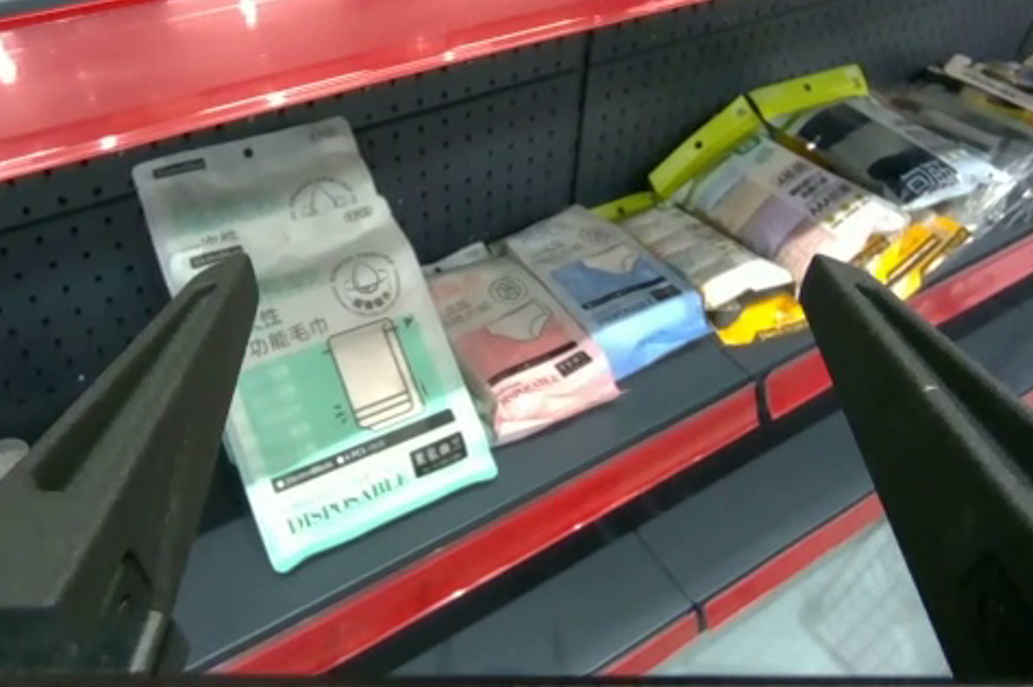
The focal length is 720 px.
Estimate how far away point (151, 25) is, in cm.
21.0
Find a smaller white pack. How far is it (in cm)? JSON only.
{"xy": [536, 368], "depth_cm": 59.9}
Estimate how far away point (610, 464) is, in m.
0.589
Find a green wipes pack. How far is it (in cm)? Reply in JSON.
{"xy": [357, 444], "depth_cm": 52.5}
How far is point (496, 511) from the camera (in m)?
0.551
